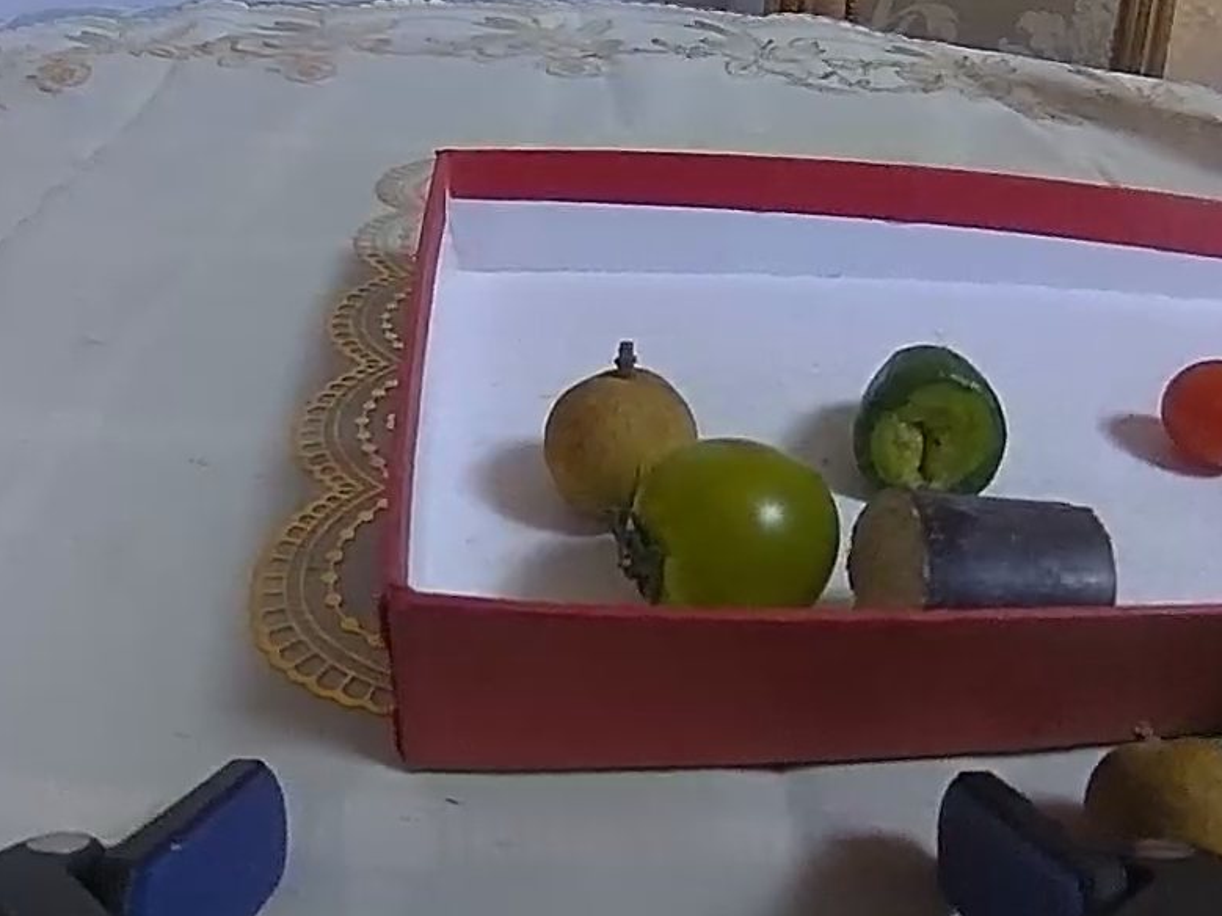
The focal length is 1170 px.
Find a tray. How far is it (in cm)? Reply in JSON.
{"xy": [755, 278], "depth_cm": 32.2}
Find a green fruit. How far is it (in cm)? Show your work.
Location: (728, 519)
Edge pixels: (620, 523), (838, 523)
Size in pixels = 838 - 620 = 218 px
True size ~ 3.5 cm
Distance = focal length * true size / size in pixels = 1170 * 3.5 / 218 = 18.8 cm
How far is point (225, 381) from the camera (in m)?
0.267
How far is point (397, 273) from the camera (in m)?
0.321
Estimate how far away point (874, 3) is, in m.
0.908
